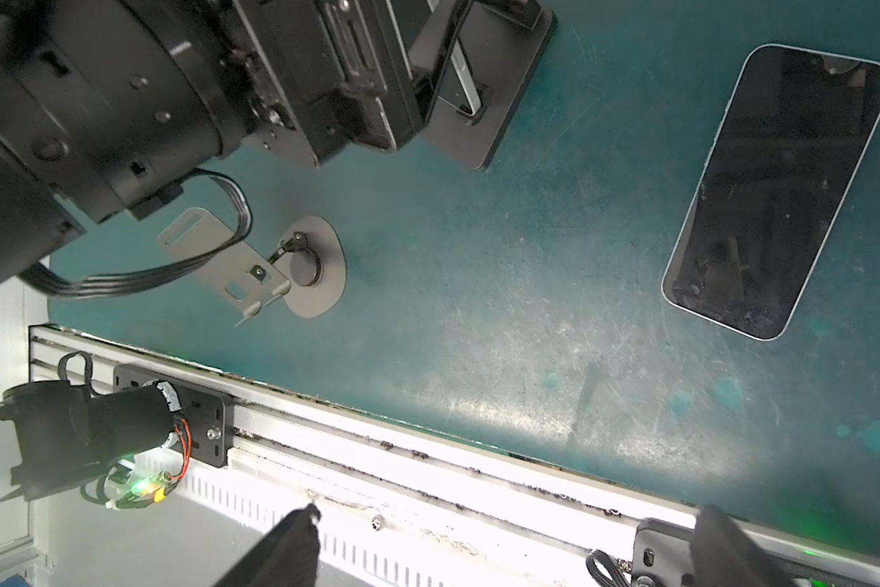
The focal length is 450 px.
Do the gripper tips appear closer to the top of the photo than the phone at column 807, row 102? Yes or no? No.
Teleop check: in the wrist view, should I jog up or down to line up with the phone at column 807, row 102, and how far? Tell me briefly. 2.3 inches up relative to the gripper axis.
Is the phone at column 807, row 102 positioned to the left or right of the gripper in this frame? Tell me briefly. Right, as far as I can tell.
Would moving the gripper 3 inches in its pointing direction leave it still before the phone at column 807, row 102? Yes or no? Yes.
